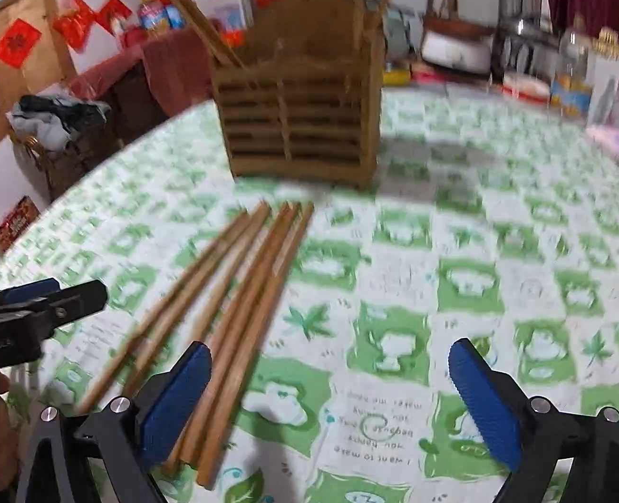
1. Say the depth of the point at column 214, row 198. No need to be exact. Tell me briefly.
It's 265 mm away.
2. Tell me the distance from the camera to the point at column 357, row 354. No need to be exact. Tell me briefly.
Roughly 141 mm from the viewpoint.
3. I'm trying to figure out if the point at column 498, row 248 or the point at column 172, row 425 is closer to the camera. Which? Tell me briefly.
The point at column 172, row 425, it seems.
